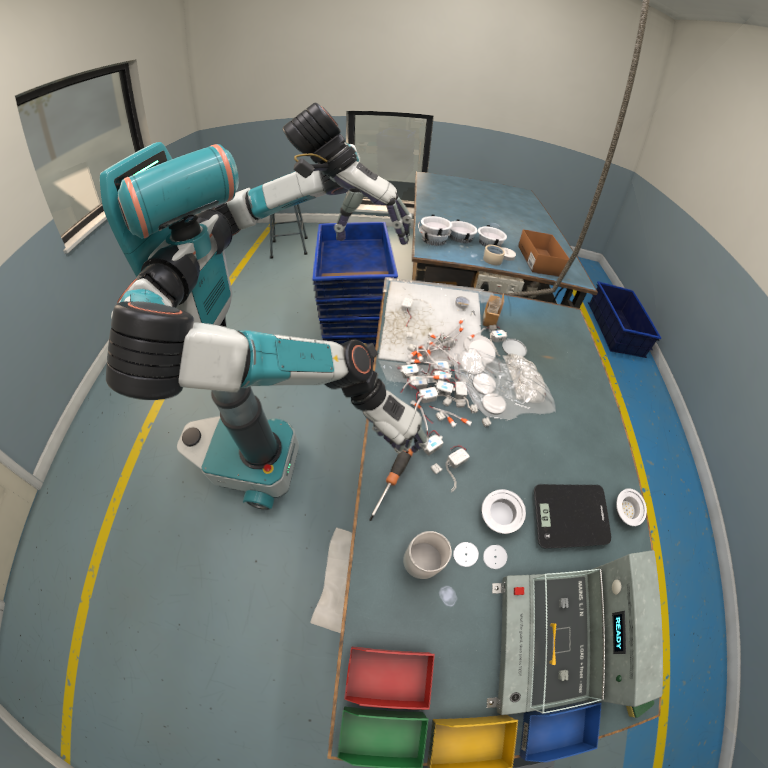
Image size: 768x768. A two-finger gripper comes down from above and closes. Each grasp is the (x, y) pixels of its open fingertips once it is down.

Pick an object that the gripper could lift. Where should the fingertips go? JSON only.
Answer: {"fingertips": [[412, 544], [417, 580]]}

